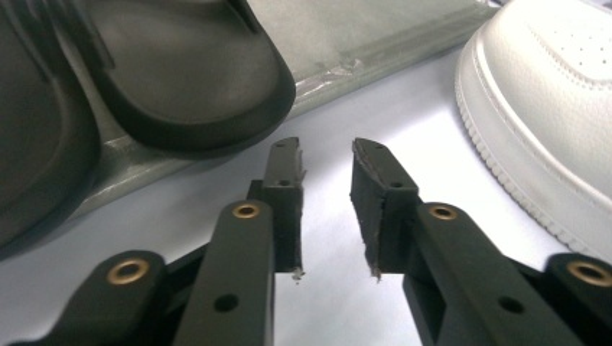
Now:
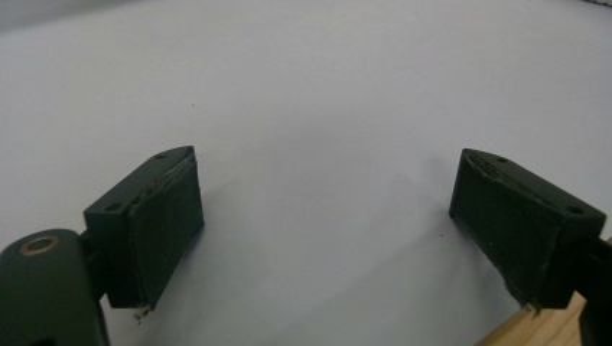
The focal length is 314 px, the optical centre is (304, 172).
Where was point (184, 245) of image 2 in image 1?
on the gripper
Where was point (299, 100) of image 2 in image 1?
out of view
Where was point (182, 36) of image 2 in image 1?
out of view
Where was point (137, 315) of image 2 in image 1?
on the gripper
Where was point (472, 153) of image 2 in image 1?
on the gripper
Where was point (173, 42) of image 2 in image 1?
out of view
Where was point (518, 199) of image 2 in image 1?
on the gripper
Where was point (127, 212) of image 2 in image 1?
on the gripper
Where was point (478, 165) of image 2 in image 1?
on the gripper
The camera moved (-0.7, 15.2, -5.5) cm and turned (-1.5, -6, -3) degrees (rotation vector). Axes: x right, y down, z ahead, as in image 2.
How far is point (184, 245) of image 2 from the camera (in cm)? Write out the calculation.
In image 1: it moves with the camera, so can't triangulate
Depth ≈ 7.1 cm
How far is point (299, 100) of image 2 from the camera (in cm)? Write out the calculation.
In image 1: out of view, so can't triangulate
Depth ≈ 13.0 cm
